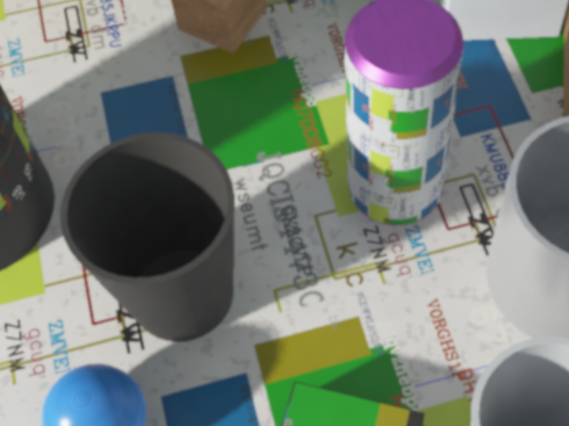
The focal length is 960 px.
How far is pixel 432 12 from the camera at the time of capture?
42.7 centimetres

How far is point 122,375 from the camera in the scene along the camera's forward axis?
46.0 centimetres

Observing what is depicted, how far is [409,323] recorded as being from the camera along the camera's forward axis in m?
0.50

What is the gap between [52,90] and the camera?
0.59 metres

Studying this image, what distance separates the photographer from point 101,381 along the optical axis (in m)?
0.45

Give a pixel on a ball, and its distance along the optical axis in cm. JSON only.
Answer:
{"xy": [94, 415], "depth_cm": 44.1}

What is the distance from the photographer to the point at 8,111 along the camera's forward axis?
48.1 centimetres
